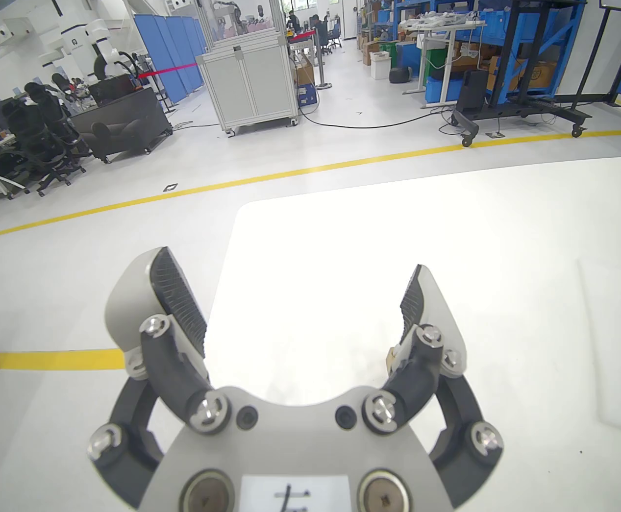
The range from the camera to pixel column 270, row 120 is 3097 millimetres.
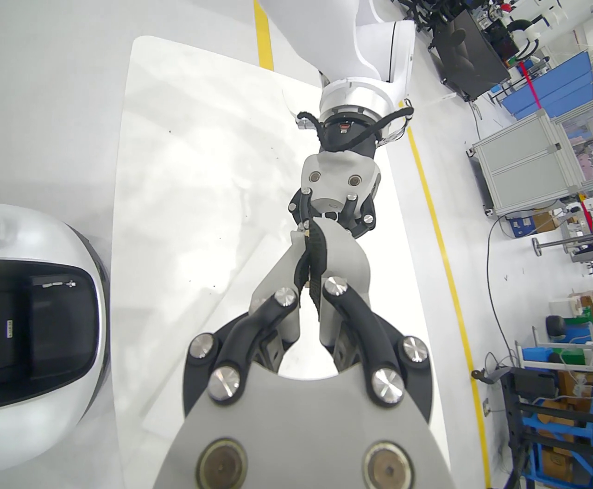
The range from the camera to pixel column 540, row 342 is 2571 millimetres.
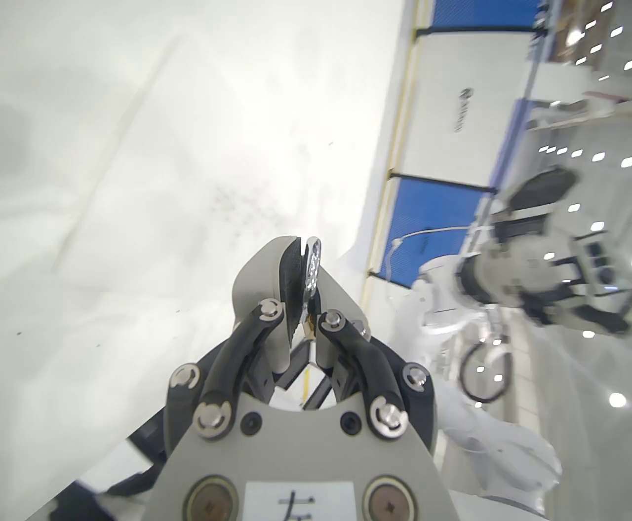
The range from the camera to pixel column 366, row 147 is 525 millimetres.
